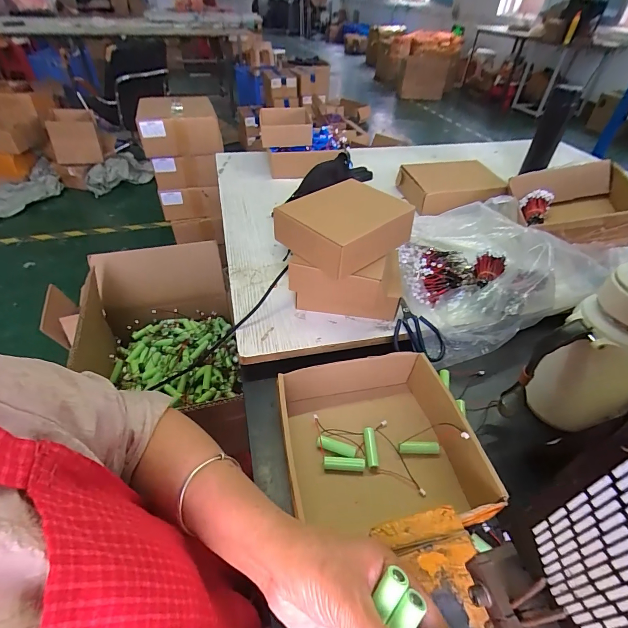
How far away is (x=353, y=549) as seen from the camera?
22.9 cm

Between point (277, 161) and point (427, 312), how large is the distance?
66.2 cm

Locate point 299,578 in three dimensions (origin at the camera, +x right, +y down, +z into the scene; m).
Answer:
(-0.009, 0.161, 0.215)

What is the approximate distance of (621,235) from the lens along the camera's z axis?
2.159 ft

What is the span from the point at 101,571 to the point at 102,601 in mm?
13

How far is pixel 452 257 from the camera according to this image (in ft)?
2.190

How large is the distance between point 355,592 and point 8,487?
0.195m

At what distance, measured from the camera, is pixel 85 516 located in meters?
0.196

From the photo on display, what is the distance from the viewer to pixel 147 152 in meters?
1.523

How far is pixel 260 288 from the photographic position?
0.612 m

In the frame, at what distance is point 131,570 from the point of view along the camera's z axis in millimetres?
191

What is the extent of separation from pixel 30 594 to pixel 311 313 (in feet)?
1.474

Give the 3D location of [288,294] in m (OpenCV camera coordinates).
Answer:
(-0.044, -0.034, 0.607)

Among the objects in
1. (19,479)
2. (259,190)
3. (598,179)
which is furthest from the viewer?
(259,190)

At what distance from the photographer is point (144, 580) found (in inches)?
7.65

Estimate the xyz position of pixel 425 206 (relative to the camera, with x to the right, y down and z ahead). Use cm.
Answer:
(25.6, -24.6, 80.2)

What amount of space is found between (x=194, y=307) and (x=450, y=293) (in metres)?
0.597

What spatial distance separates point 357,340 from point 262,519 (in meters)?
0.322

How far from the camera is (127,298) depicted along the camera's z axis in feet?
2.707

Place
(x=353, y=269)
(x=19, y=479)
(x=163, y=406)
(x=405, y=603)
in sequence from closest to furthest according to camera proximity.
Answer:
(x=19, y=479) → (x=405, y=603) → (x=163, y=406) → (x=353, y=269)

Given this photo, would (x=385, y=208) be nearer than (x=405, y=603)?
No

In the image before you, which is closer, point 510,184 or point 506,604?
point 506,604

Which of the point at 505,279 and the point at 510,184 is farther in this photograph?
the point at 510,184
